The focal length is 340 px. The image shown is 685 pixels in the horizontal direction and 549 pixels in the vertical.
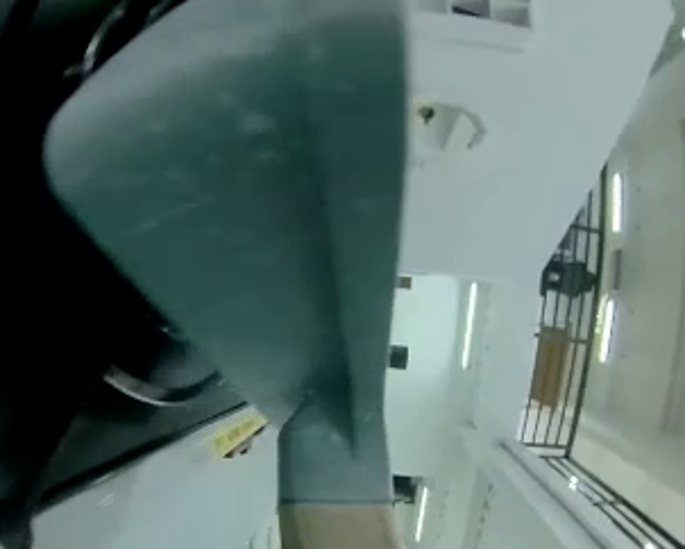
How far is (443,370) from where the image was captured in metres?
4.408

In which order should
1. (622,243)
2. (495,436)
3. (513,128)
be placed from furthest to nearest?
1. (622,243)
2. (495,436)
3. (513,128)

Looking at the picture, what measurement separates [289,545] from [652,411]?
17.233 feet

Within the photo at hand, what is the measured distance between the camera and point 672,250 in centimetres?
367.8

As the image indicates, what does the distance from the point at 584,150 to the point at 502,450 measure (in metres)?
3.236

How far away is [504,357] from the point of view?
3.674 m

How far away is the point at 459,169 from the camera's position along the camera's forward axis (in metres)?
2.469

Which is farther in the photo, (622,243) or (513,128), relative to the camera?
(622,243)

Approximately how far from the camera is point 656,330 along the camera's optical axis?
11.761 feet

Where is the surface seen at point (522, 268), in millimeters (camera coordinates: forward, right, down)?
(2446, 1336, -101)

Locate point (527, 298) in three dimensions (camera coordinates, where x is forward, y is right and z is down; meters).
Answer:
(3.649, 2.087, 0.175)

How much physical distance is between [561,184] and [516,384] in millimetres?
2373

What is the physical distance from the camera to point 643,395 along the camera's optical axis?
11.192 ft

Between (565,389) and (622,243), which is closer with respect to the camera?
(565,389)

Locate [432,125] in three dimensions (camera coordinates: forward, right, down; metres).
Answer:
(2.491, 0.615, -1.087)

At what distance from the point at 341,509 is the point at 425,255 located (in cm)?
252.3

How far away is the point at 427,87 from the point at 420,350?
3114 mm

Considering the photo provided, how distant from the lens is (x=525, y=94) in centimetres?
242.3

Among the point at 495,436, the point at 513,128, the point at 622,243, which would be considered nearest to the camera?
the point at 513,128

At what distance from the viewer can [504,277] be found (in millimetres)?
2463

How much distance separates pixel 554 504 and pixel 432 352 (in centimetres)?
252.6

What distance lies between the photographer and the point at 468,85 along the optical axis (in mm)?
2468

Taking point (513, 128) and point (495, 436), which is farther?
point (495, 436)
